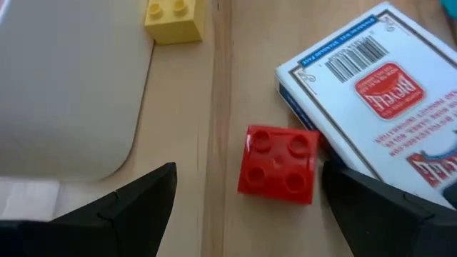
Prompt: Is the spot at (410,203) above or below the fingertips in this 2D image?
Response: below

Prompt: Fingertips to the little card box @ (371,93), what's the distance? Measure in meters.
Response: 0.064 meters

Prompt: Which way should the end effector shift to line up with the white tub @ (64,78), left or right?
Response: left

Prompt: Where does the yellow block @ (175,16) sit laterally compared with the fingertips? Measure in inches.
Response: 1.7 inches to the left

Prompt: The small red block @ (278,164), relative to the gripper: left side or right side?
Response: right

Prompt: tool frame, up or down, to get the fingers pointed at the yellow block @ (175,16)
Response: up

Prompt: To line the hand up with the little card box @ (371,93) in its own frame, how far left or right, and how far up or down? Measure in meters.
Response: 0.053 meters to the right; 0.036 meters up

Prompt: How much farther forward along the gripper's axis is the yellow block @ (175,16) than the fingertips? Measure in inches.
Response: 2.2 inches

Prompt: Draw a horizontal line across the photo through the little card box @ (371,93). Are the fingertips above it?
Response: no

